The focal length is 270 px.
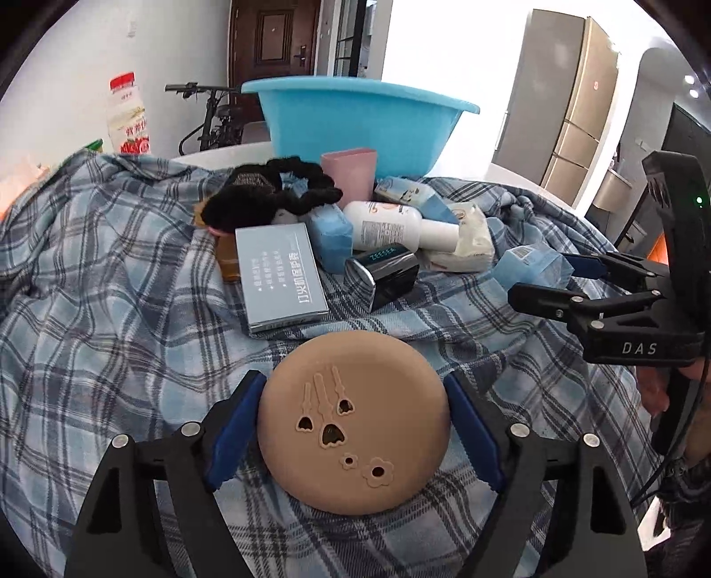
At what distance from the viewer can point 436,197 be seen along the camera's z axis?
19.3cm

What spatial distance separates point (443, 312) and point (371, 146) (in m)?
0.174

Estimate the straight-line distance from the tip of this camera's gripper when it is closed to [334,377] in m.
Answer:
0.035

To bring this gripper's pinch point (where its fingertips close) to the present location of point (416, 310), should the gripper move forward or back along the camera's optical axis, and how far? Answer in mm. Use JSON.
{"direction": "forward", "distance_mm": 48}

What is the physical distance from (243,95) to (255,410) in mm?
4299

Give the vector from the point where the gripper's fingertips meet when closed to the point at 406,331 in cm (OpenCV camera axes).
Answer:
(3.0, -1.7, 2.6)

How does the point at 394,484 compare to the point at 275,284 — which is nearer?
the point at 394,484

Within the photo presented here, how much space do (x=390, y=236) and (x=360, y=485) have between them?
161 millimetres

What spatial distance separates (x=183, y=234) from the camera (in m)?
0.184

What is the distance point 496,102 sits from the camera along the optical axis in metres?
1.300

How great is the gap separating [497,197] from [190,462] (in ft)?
1.036

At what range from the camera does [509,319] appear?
17.7 cm

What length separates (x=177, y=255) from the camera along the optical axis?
16.7cm

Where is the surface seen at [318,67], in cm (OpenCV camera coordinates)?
(-49.0, -313.9, 266.3)

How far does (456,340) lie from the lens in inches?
6.38

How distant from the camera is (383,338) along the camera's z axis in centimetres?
10.5

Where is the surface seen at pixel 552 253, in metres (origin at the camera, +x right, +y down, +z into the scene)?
(0.142, -0.034, 0.158)

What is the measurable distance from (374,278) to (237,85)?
4.259 metres

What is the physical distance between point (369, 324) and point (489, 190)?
206 mm

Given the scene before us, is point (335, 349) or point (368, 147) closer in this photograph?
point (335, 349)

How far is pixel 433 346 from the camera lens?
0.162 metres

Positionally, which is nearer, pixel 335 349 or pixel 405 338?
pixel 335 349

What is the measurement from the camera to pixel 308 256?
16.6cm

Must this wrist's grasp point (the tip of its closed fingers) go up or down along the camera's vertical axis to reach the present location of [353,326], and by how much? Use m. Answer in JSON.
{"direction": "up", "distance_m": 0.020}

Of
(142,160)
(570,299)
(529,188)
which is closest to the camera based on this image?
(570,299)

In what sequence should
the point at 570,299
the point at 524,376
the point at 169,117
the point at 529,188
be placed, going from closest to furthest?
the point at 570,299 < the point at 524,376 < the point at 529,188 < the point at 169,117

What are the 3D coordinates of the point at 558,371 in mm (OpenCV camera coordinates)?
(152, 53, 157)
